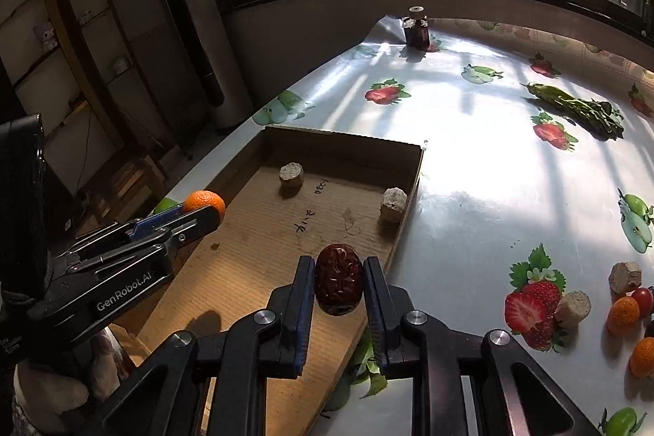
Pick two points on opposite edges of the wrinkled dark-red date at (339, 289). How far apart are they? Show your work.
Actual size ~ 3.2 cm
Opposite edges: (339, 243), (339, 316)
Size in the image = 316 - 243 = 73 px
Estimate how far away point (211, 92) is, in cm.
169.8
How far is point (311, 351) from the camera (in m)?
0.18
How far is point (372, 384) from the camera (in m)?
0.16
